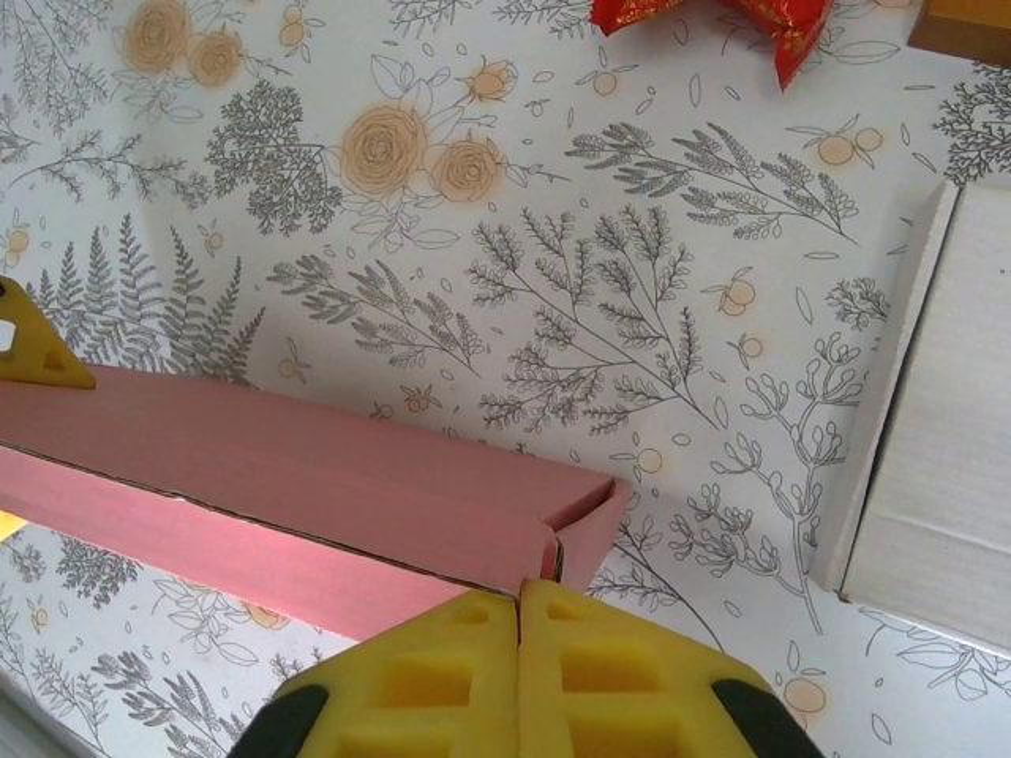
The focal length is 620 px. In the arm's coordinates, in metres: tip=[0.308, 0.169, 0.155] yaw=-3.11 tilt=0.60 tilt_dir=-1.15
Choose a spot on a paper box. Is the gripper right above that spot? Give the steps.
Paper box: at (913, 536)
Spot straight below the gripper: (609, 517)
Offset right in the image ≈ 0.090 m
Offset up in the image ≈ -0.003 m
Image right, in the arm's axes = (cos(yaw), sin(yaw)) = (cos(-3.11), sin(-3.11)) = (-1.000, -0.032)
Image up, in the arm's axes = (-sin(yaw), cos(yaw)) = (0.032, -1.000)
Move = offset right × image right + offset up × image up = 0.090 × (-1.000, -0.032) + (-0.003) × (0.032, -1.000) = (-0.090, 0.000) m
Target = tip + move = (0.308, 0.169) + (-0.090, 0.000) = (0.218, 0.169) m
Distance to move = √((-0.090)² + 0.000²) = 0.090 m
Lined up (within 0.02 m)? 0.090 ≥ 0.02, so no
